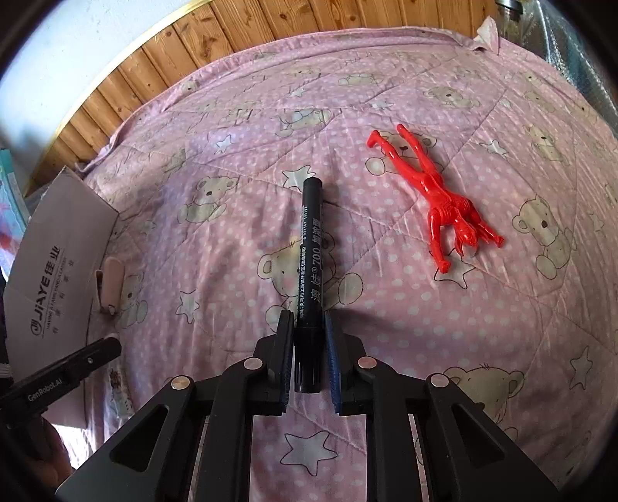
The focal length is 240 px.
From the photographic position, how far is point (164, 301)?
166 millimetres

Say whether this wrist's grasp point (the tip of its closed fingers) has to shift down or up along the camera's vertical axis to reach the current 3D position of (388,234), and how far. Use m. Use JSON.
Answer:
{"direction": "up", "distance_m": 0.049}

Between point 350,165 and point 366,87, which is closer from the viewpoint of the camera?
point 350,165

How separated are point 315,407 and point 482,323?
0.326 feet

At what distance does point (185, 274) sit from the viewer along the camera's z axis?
17.1cm

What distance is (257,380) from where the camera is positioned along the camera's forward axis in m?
0.074

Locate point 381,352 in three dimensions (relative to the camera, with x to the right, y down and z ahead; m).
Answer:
(0.038, 0.049, 0.110)

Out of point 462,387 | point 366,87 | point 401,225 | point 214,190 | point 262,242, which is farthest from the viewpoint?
point 366,87

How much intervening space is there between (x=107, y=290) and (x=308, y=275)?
20.9 cm

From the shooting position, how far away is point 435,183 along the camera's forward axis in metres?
0.131

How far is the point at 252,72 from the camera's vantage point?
373mm

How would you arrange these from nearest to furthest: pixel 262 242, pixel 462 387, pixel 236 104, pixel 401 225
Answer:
pixel 462 387 → pixel 401 225 → pixel 262 242 → pixel 236 104

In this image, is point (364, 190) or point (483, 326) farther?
point (364, 190)

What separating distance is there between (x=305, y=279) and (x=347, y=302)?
0.086 feet

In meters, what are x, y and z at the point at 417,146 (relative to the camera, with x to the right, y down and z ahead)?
(0.084, -0.083, 0.151)

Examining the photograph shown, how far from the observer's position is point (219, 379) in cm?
6.9

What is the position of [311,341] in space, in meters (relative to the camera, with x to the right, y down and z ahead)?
(0.003, 0.043, 0.114)

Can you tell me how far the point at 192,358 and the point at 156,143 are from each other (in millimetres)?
401

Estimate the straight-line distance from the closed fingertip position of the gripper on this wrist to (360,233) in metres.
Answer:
0.063

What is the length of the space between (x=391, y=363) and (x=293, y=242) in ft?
0.311

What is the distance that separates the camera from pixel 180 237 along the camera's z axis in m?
0.193

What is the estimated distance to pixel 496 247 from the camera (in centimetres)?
11.2

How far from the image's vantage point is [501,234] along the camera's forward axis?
114 millimetres

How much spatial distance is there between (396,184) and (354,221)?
0.143 ft

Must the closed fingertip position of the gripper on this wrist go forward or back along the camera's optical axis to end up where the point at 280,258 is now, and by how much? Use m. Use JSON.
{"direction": "forward", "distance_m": 0.024}

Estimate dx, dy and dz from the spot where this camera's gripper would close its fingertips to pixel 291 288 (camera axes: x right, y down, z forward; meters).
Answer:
(-0.009, -0.017, 0.012)

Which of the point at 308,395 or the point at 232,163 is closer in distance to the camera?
the point at 308,395
